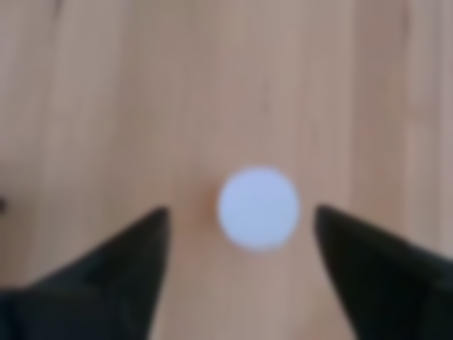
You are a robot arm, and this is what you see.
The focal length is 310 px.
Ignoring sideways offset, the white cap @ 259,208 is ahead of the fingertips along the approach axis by 2 inches.
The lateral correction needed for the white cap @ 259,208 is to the right.
